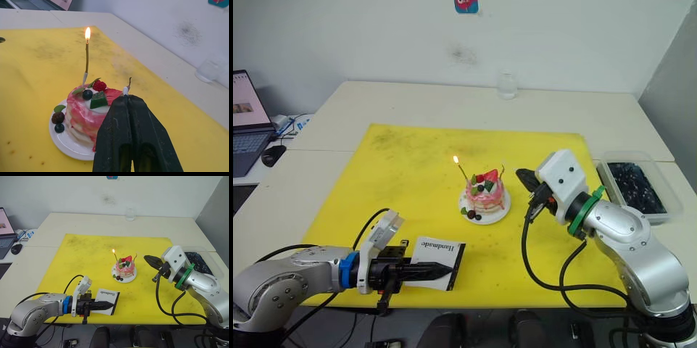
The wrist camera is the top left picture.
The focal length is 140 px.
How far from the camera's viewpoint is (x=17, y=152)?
180mm

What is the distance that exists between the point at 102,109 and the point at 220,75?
577 mm

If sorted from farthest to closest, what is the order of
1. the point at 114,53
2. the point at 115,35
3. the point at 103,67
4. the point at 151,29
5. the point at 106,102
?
1. the point at 151,29
2. the point at 115,35
3. the point at 114,53
4. the point at 103,67
5. the point at 106,102

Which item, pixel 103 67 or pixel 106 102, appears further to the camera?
pixel 103 67

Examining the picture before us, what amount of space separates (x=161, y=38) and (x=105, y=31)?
0.283 meters

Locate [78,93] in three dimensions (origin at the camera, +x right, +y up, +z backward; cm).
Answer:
(-5.1, -1.3, -19.7)

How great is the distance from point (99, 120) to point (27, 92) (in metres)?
0.166

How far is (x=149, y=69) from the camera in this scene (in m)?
0.446

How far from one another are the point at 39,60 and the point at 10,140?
206mm

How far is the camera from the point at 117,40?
58.6cm

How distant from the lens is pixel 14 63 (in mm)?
303

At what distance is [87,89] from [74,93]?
0.021 meters

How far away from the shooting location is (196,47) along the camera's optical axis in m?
0.586

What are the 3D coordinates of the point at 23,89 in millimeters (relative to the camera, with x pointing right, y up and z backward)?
(-172, -8, -259)

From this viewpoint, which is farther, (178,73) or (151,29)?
(151,29)

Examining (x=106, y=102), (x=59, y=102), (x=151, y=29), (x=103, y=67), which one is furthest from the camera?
(x=151, y=29)

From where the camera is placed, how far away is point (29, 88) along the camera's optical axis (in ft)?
0.870

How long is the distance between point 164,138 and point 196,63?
25.36 inches

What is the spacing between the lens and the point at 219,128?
13.05 inches

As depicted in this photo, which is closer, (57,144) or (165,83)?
(57,144)

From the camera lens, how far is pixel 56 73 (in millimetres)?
316

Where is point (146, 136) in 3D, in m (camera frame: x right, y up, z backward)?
(0.014, -0.023, -0.061)

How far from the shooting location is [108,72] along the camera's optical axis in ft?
1.233
